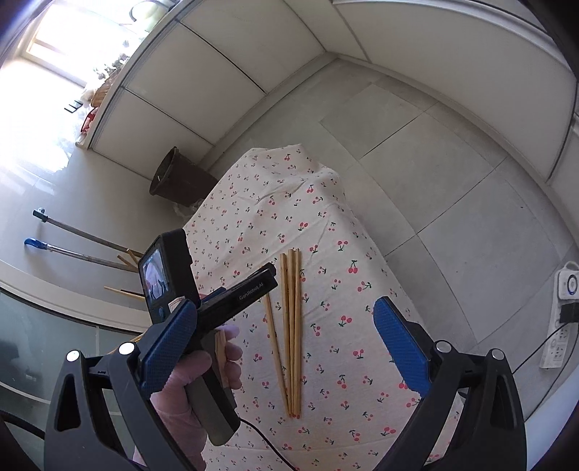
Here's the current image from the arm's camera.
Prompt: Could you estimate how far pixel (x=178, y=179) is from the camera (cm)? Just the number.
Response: 91.5

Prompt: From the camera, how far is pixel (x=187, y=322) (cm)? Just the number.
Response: 9.7

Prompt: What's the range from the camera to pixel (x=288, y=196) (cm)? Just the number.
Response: 37.8

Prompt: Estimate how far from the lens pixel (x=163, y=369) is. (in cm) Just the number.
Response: 6.7

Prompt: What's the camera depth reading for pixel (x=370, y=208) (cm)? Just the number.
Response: 55.8

